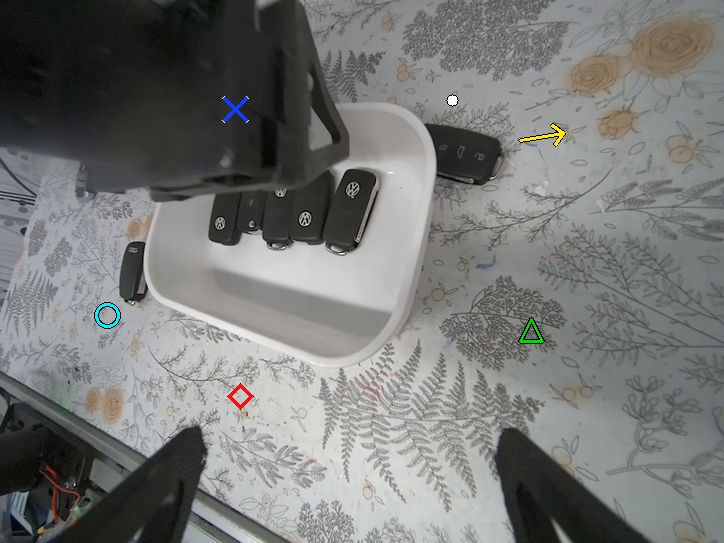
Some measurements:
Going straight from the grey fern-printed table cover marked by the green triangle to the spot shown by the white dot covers 17.9 cm.
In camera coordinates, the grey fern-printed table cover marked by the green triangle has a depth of 20.4 cm.
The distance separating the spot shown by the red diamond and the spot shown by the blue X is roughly 24.9 cm.
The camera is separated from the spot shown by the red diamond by 27.7 cm.
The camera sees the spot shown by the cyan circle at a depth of 37.5 cm.
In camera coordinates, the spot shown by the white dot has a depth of 25.6 cm.
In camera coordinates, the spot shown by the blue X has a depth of 9.8 cm.
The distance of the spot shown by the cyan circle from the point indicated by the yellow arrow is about 51.2 cm.
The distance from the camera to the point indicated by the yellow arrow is 22.0 cm.
